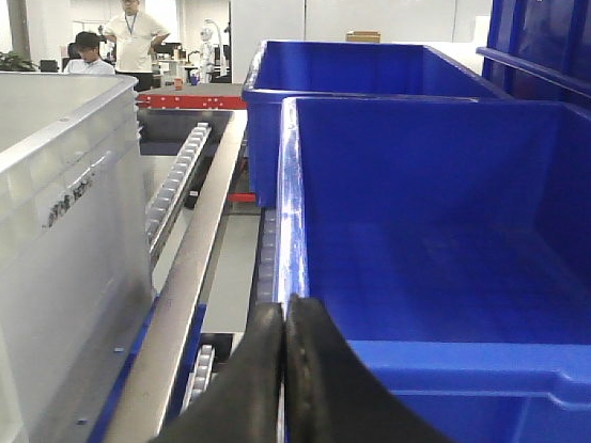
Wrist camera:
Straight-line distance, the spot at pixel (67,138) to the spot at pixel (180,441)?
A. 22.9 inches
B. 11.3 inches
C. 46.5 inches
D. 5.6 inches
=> B
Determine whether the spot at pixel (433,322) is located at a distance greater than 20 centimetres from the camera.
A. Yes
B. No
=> A
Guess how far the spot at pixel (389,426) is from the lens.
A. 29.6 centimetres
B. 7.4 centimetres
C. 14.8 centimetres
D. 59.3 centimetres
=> B
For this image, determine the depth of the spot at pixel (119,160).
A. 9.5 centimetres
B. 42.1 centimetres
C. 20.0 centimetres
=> B
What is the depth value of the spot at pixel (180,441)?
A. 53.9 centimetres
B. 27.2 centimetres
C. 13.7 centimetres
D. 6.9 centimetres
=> D
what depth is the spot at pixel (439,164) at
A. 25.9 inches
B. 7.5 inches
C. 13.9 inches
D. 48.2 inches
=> A
